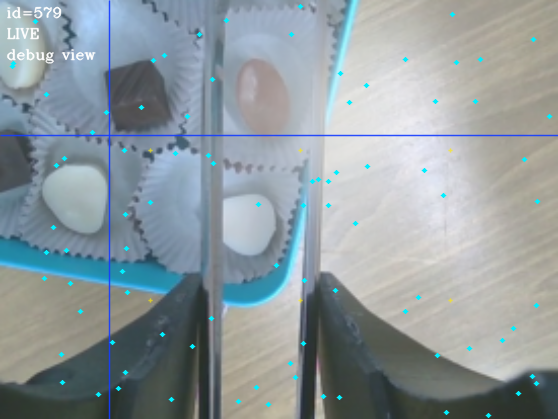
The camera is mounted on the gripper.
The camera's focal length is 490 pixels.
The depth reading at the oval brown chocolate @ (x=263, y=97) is 23.1 centimeters.
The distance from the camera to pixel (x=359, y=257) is 27.7 centimeters.
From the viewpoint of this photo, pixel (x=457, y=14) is 25.2 centimeters away.
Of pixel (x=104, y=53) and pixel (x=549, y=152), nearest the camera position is pixel (x=104, y=53).
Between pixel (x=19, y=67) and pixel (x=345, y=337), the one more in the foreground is pixel (x=345, y=337).
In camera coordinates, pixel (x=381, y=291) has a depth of 28.3 centimeters.
